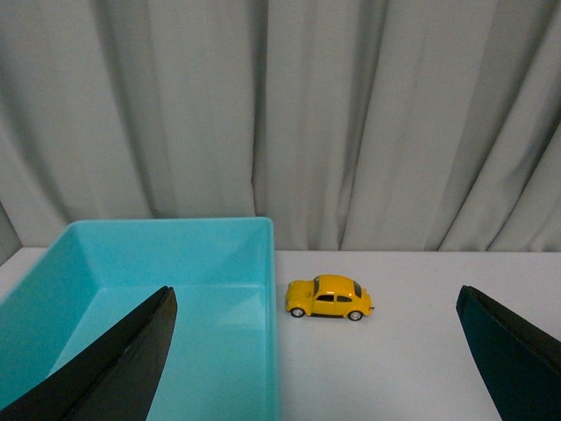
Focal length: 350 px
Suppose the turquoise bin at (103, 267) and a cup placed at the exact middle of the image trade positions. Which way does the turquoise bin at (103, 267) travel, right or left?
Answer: right
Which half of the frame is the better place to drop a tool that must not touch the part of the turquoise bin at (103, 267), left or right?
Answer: right
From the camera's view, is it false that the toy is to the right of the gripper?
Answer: no
